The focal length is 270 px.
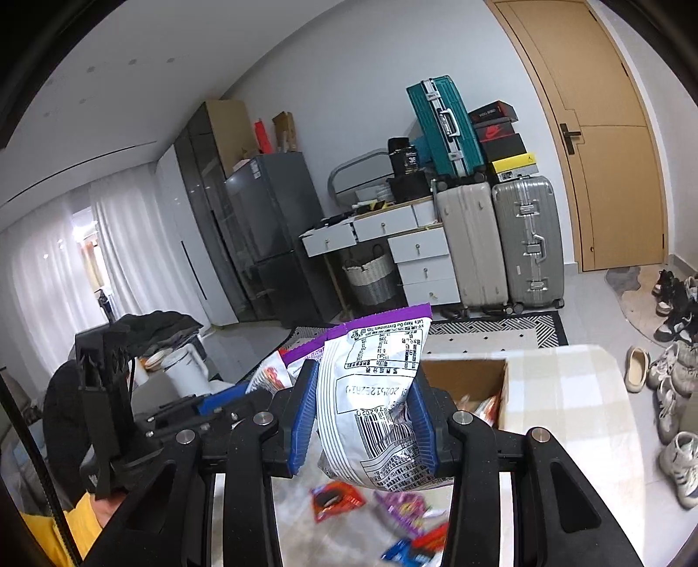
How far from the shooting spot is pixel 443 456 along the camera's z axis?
0.06 metres

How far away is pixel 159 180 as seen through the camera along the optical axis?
2.72 metres

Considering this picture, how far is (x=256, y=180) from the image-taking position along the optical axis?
199.0 centimetres

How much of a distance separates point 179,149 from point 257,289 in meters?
2.09

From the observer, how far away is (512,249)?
148.7cm

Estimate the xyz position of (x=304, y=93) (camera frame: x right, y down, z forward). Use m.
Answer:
(-0.535, -1.970, 1.923)

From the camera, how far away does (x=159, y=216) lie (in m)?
2.81

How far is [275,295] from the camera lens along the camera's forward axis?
8.280 feet

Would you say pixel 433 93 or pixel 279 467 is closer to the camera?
pixel 279 467

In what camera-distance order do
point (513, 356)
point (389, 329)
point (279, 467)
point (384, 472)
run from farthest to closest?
point (513, 356)
point (389, 329)
point (384, 472)
point (279, 467)

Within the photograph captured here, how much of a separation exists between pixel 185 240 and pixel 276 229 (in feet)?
5.91

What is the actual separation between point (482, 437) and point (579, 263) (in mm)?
2332

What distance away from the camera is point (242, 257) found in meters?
2.57

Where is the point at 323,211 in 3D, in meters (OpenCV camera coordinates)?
(-0.353, -0.859, 2.444)

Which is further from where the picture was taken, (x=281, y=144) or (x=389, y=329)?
(x=281, y=144)

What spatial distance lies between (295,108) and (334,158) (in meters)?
0.70

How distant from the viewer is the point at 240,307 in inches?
117.86

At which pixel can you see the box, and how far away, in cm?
(467, 384), 43.6 cm
